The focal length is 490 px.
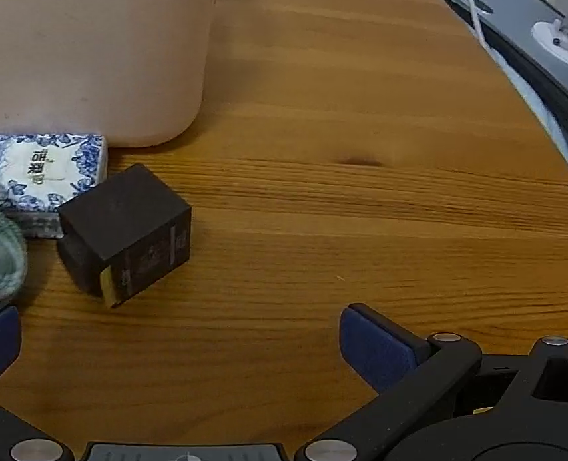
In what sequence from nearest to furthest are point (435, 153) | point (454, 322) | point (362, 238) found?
point (454, 322) < point (362, 238) < point (435, 153)

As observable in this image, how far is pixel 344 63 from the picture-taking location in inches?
12.81

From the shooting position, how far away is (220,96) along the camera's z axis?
277mm

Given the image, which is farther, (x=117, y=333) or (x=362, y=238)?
(x=362, y=238)

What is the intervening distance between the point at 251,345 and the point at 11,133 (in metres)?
0.144

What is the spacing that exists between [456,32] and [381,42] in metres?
0.097

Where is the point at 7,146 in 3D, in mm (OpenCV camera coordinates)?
(-121, -36, 193)

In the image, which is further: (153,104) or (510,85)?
(510,85)

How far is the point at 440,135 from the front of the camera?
288 mm

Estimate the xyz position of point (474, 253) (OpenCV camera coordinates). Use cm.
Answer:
(9.3, 1.2, 22.9)

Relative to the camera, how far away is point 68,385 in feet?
0.509

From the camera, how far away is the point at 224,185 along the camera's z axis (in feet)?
0.758

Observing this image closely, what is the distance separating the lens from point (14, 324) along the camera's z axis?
0.114 metres

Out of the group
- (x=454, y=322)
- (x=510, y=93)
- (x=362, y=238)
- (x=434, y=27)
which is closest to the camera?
(x=454, y=322)

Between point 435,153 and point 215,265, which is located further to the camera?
point 435,153

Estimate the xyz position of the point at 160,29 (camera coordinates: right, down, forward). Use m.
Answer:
(-0.046, -0.078, 0.178)

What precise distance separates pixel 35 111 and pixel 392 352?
0.576 ft

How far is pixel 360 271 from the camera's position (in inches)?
8.31

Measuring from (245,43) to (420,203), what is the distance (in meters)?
0.166

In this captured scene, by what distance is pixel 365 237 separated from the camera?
0.224 m

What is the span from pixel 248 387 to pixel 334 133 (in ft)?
0.501

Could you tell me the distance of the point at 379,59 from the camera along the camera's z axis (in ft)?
1.107

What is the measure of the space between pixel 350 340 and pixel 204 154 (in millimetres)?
140
